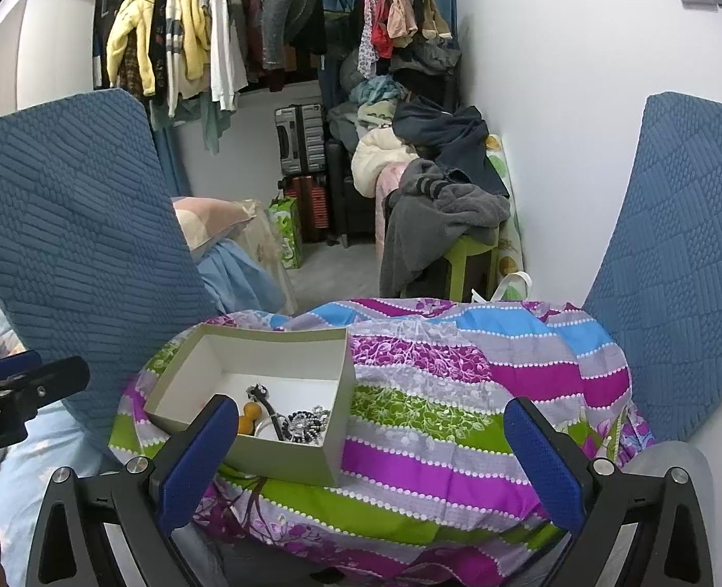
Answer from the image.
What distance separates pixel (472, 526) from the camera? I need it in millimetres. Just the number.
277
Judging from the image, how far is pixel (472, 526) from the striped cloth near (474, 389)? I need it in millimetres. Just the number.
215
How far does the camera sit from the striped cloth near (474, 389)? I need it in millimetres. Just the number.
448
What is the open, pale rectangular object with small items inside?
It is an open box.
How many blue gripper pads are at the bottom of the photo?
There are two blue gripper pads at the bottom.
Say the depth of pixel (447, 127). I need it in millimetres. Just the number.
1093
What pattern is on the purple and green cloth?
Stripes with floral prints
